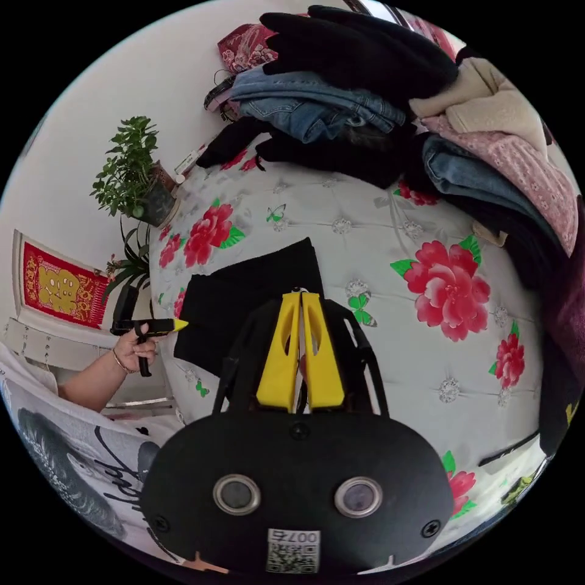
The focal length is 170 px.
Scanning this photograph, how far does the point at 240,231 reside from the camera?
306 millimetres

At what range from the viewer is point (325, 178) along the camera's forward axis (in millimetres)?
266

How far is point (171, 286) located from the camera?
0.363 meters

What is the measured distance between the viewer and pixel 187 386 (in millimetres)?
257

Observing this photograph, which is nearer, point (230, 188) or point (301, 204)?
point (301, 204)

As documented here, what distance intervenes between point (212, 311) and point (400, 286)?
28.2 cm

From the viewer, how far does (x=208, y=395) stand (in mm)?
237

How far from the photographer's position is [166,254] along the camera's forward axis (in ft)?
1.403

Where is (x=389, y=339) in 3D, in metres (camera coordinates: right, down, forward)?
(0.104, 0.045, 0.167)

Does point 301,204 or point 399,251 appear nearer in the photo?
point 399,251

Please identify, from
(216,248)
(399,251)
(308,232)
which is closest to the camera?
(399,251)

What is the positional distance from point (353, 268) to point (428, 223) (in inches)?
5.14

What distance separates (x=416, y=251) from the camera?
17.8cm

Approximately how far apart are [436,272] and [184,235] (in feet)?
1.835

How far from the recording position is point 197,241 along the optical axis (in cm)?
36.3

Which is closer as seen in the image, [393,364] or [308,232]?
[393,364]

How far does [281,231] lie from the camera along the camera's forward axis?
26.5 cm

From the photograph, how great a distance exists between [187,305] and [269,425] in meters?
0.327

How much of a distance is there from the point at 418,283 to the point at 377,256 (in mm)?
61

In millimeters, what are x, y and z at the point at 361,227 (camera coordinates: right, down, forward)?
(93, -97, 215)

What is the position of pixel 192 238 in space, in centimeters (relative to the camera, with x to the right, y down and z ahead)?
(-25.9, -15.2, 37.9)

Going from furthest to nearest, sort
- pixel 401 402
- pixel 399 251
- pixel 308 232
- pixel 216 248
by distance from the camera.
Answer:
pixel 216 248 → pixel 308 232 → pixel 399 251 → pixel 401 402

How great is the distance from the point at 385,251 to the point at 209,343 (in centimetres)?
29.5
